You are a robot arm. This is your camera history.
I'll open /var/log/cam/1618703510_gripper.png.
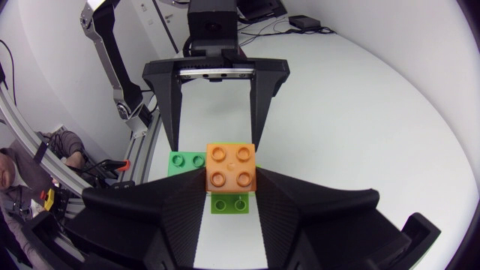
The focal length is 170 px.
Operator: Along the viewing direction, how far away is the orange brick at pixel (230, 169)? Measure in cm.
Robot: Approx. 10.9 cm
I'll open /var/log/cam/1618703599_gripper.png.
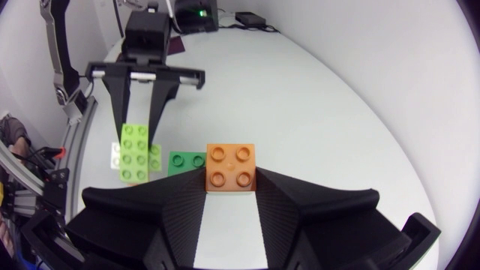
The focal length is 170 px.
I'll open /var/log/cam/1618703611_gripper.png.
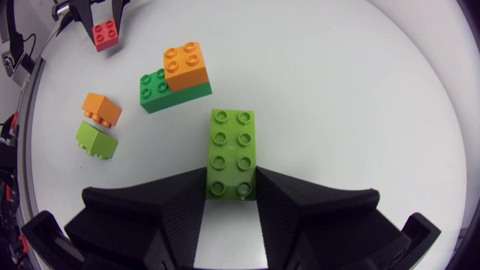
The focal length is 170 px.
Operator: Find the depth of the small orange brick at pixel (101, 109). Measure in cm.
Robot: Approx. 12.1 cm
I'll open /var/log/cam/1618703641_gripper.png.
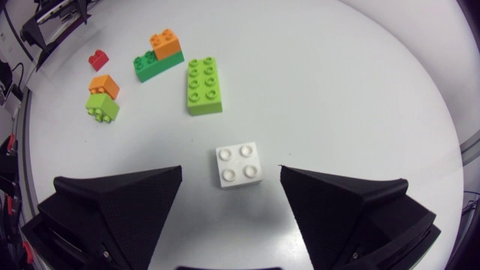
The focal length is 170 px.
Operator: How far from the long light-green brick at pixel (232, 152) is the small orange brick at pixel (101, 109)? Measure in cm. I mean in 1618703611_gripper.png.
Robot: Approx. 12.3 cm
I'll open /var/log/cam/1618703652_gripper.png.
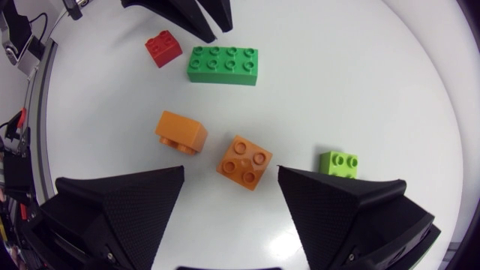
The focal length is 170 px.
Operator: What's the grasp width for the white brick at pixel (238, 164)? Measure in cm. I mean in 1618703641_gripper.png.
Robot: Approx. 3.2 cm
